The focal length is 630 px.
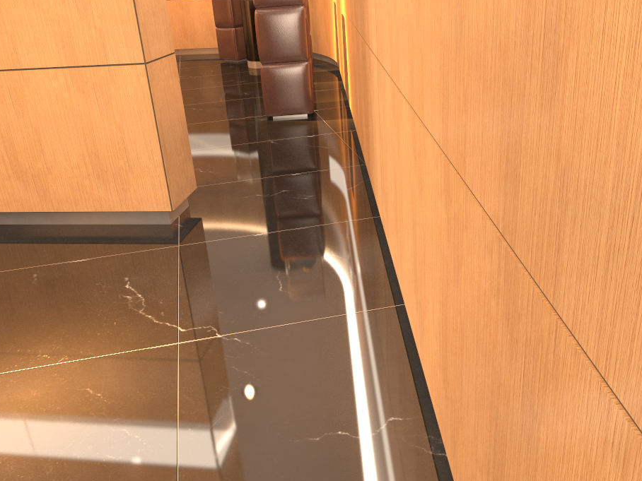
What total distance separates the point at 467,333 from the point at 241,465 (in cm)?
91

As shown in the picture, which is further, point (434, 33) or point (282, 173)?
point (282, 173)

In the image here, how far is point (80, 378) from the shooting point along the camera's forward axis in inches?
92.5

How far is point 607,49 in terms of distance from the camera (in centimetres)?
59

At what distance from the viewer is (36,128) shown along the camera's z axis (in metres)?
3.55

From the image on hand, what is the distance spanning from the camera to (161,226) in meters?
3.71

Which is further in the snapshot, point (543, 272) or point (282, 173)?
point (282, 173)

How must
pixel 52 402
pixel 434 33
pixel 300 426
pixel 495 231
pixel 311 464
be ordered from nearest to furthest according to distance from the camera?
pixel 495 231
pixel 434 33
pixel 311 464
pixel 300 426
pixel 52 402

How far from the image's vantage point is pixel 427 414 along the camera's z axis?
2016 mm

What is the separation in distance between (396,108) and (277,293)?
3.38 ft

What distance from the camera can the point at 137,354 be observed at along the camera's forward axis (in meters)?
2.47

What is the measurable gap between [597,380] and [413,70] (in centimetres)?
130

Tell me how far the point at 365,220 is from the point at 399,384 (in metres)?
1.52

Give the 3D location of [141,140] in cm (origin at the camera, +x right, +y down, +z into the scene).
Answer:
(-99, -55, 347)

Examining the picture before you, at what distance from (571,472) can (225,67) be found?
939 cm

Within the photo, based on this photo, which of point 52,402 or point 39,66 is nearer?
point 52,402

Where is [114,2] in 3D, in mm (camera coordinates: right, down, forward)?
(-1039, -1202, 3187)

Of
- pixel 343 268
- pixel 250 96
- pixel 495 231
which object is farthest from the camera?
pixel 250 96

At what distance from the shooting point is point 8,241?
367cm

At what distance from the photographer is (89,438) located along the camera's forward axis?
6.68ft

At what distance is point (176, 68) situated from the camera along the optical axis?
12.0ft

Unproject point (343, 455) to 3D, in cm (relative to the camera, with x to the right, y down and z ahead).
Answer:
(7, 65, 188)

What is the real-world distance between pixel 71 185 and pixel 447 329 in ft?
9.23
